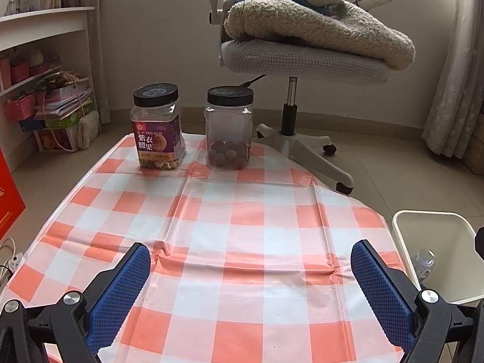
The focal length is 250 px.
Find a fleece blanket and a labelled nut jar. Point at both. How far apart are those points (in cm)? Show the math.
Fleece blanket: pixel (266, 16), depth ≈ 48.8 cm
Labelled nut jar: pixel (230, 122), depth ≈ 47.5 cm
Gap in the image plane ≈ 27.3 cm
Depth gap = 48.8 − 47.5 = 1.3 cm
Total distance = √(gap in the image plane² + depth gap²) = √(27.3² + 1.3²) = 27.3 cm
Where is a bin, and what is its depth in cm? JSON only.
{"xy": [452, 232], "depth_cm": 41.9}
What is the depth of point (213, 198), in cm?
44.8
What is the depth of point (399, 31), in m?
1.059
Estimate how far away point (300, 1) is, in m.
0.544
